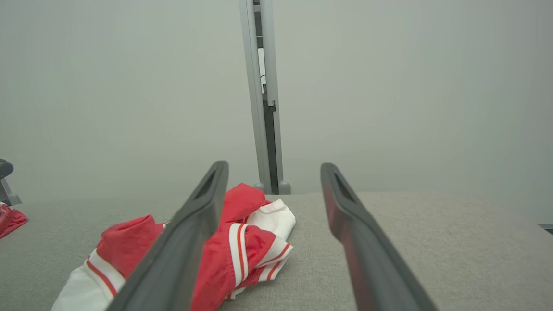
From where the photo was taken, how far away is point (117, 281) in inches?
7.69

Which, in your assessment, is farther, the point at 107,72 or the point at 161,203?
the point at 107,72

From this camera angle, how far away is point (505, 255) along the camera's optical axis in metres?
0.269

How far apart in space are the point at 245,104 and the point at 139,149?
1.254ft

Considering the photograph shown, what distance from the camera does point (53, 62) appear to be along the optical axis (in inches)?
26.97

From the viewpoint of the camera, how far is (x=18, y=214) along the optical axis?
0.425 metres

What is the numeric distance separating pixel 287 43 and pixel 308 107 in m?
0.182

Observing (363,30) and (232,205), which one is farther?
(363,30)

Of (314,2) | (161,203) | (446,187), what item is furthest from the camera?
(446,187)

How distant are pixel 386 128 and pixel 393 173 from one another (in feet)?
0.475

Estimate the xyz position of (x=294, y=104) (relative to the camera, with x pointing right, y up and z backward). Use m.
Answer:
(0.052, 0.148, -0.679)

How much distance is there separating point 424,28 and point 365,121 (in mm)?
269

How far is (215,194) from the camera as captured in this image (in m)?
0.088

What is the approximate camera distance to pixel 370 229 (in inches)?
2.91

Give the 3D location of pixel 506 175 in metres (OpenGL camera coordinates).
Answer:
(0.690, -0.061, -0.679)

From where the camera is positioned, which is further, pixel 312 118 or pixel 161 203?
pixel 312 118

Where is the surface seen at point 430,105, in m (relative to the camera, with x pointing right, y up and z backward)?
(0.423, 0.139, -0.638)

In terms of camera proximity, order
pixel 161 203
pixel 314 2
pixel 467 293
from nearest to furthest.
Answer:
pixel 467 293 → pixel 161 203 → pixel 314 2

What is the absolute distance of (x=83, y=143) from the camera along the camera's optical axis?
769 millimetres

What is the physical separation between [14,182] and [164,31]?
846 millimetres

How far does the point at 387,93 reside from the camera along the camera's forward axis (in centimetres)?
64.1

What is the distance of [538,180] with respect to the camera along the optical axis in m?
0.671

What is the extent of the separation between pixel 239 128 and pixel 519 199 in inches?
35.34
